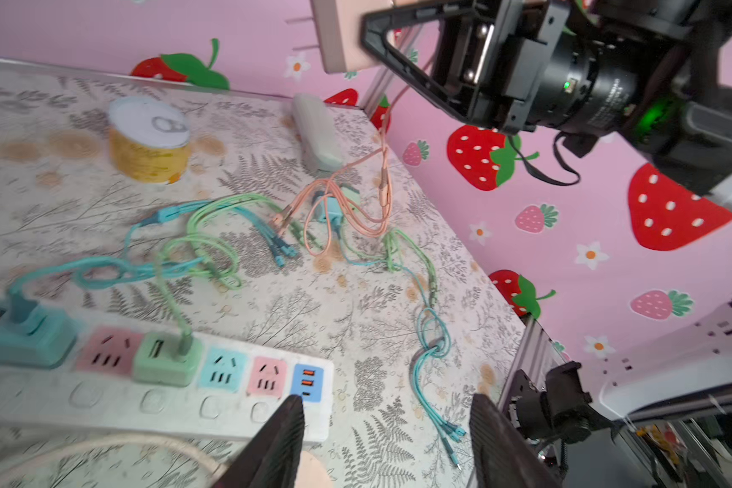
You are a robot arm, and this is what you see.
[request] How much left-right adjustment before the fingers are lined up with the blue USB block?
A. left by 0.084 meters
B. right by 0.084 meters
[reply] A. left by 0.084 meters
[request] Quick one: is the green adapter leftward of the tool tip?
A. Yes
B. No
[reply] A. Yes
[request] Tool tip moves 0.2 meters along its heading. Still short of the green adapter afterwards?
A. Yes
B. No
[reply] B. No
